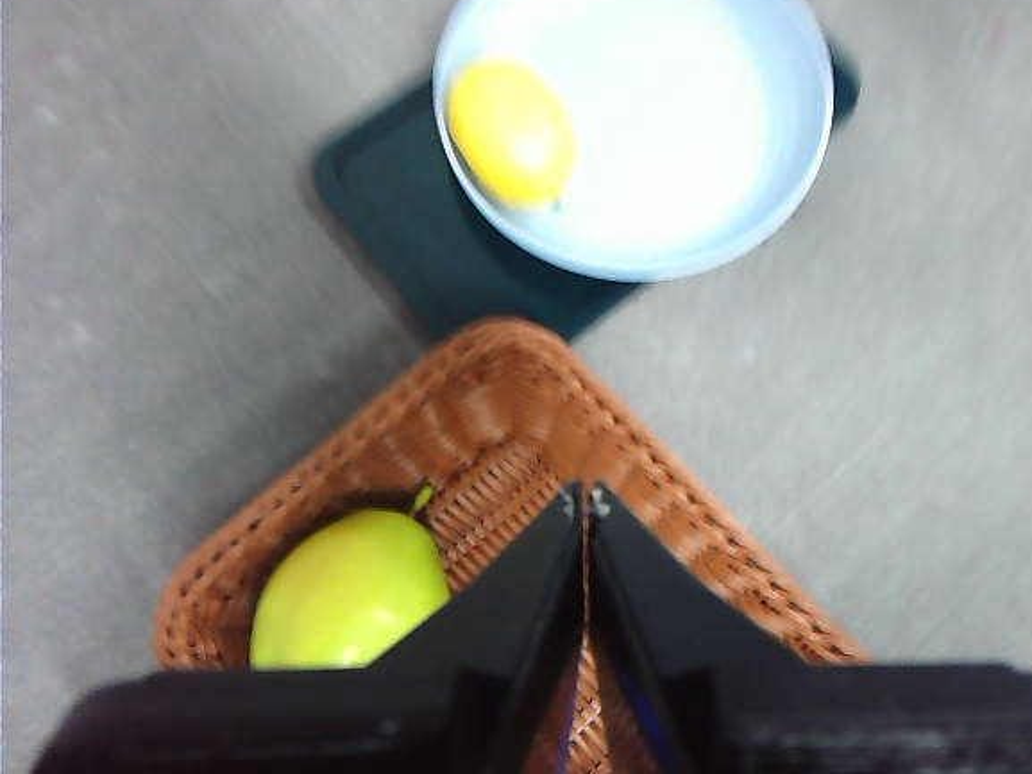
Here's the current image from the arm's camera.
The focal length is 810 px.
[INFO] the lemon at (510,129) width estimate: 5.4 centimeters.
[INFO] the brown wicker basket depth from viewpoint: 37.9 centimeters.
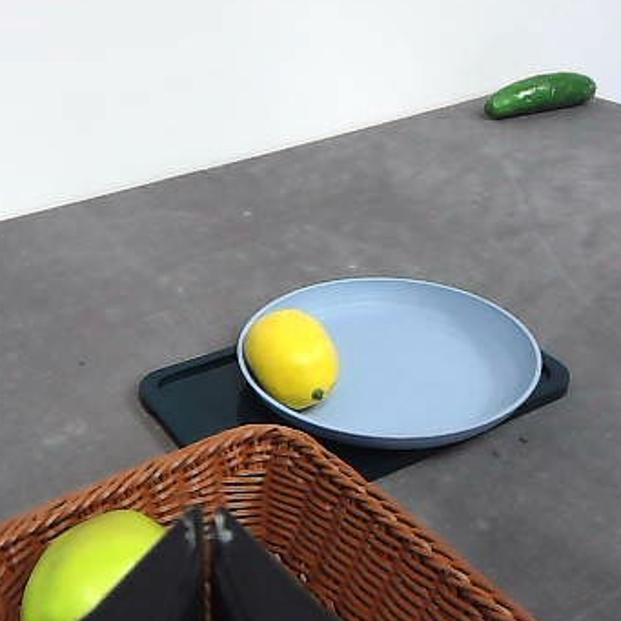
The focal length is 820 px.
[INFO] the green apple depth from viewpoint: 34.6 centimeters.
